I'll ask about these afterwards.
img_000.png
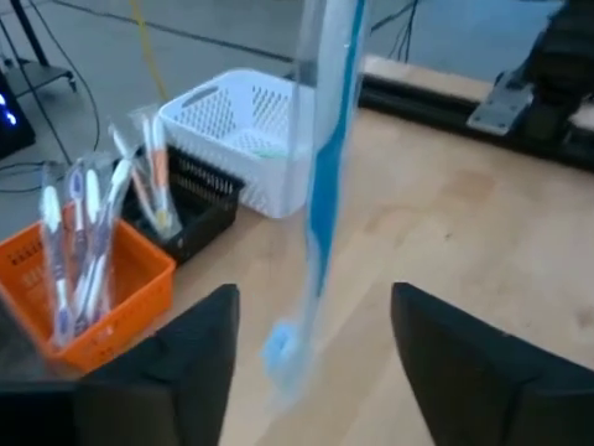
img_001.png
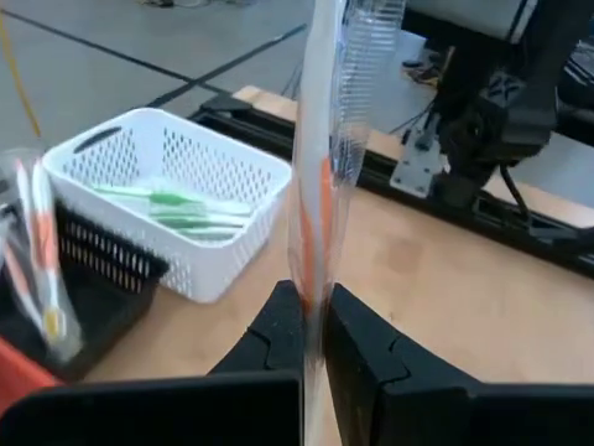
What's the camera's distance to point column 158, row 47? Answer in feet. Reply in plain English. About 9.8 feet.
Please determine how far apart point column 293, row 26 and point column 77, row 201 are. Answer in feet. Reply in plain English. I get 13.3 feet.
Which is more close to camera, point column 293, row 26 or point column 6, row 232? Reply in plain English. Closer: point column 6, row 232
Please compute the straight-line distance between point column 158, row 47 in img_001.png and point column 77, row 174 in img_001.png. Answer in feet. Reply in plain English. About 9.9 feet.
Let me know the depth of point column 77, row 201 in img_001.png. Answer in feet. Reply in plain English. Roughly 1.1 feet from the viewpoint.
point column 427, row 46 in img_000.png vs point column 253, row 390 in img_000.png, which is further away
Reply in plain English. I think point column 427, row 46 in img_000.png.
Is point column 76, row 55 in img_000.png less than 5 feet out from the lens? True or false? false
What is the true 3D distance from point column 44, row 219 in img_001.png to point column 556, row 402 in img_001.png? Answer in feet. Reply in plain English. Straight line: 1.2 feet.
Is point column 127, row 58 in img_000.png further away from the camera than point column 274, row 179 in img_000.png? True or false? true
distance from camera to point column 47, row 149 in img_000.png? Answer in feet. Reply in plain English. Roughly 7.1 feet from the viewpoint.
